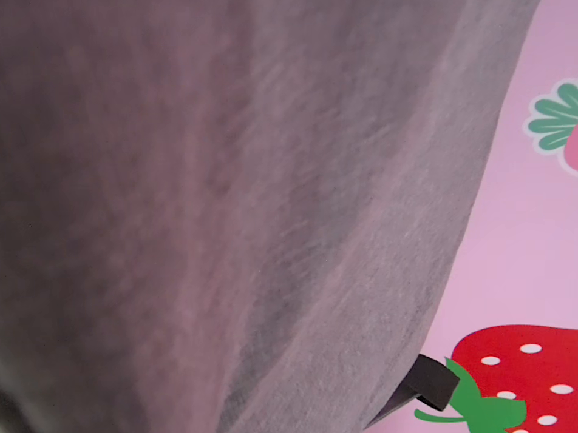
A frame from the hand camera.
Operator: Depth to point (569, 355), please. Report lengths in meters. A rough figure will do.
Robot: 0.49 meters
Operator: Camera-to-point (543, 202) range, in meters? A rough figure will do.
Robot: 0.45 meters
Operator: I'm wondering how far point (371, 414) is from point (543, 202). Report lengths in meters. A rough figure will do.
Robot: 0.29 meters
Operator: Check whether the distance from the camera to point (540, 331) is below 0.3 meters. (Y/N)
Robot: N
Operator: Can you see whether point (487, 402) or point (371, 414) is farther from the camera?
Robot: Point (487, 402)
